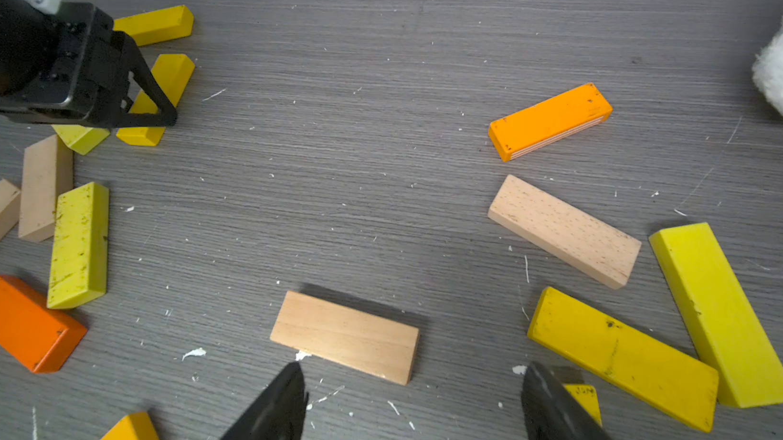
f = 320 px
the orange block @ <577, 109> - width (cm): 3.1
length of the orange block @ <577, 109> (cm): 9.0
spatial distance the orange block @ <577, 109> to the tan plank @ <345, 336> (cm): 21.8
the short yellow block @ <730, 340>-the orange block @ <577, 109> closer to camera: short yellow block
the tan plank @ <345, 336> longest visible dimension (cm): 8.9
